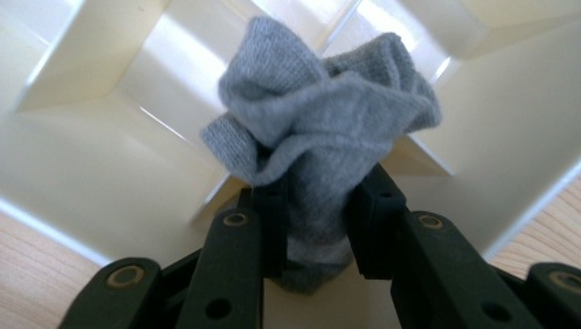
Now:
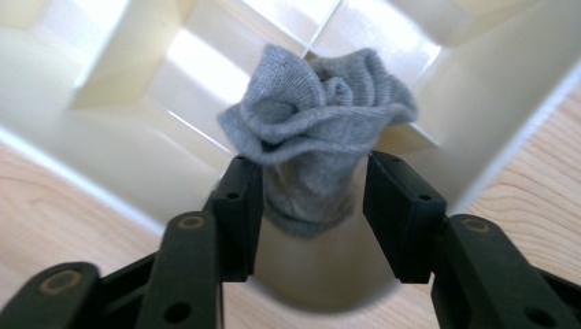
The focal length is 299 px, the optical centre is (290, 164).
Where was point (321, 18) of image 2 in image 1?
[328, 16]
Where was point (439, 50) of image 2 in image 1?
[448, 61]
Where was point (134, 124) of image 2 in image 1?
[103, 127]
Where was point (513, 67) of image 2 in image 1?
[544, 95]
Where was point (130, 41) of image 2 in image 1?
[99, 29]
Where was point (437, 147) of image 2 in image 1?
[451, 176]
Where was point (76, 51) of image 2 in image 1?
[29, 31]
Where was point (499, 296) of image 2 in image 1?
on the gripper
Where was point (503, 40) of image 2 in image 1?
[527, 60]
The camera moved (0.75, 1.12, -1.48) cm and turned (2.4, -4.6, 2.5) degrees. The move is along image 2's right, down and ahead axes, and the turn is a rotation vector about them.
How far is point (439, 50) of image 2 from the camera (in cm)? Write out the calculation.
Match in image 1: (448, 61)
Lens distortion: small
With the camera's turn undone = (448, 61) rotated by (-2.4, 4.6, -2.5) degrees = (473, 63)
Parallax in x = 473 - 439 = 34 px
Pixels from centre = 473 - 290 = 183 px
Depth = (focal length * move right - pixels from centre * move ahead) / parallax = (299 * 0.75 - 183 * (-1.48)) / 34 = (224.25 - (-270.84)) / 34 = 495.09 / 34 = 14.6 cm
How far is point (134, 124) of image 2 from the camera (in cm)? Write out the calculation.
Match in image 1: (103, 127)
Lens distortion: small
With the camera's turn undone = (103, 127) rotated by (-2.4, 4.6, -2.5) degrees = (134, 148)
Parallax in y = 148 - 124 = 24 px
Pixels from centre = 148 - 164 = -16 px
Depth = (focal length * move down - pixels from centre * move ahead) / parallax = (299 * 1.12 - (-16) * (-1.48)) / 24 = (334.88 - 23.68) / 24 = 311.2 / 24 = 13.0 cm
